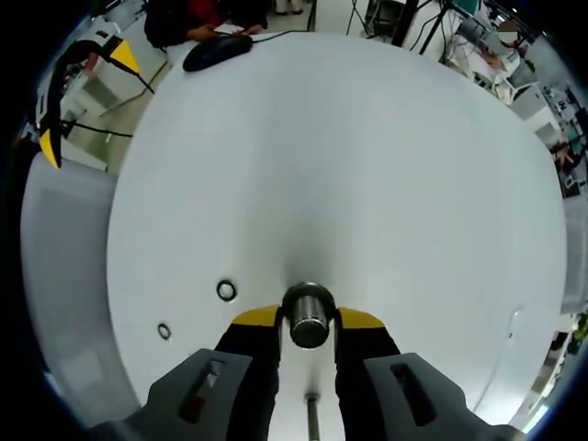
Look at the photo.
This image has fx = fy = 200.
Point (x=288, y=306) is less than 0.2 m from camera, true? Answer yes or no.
yes
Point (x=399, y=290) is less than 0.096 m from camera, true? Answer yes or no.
no
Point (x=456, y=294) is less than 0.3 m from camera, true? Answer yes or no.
yes
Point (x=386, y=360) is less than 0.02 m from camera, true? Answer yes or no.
no
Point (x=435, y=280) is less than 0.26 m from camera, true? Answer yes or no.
yes
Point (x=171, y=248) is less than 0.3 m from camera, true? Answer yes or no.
yes
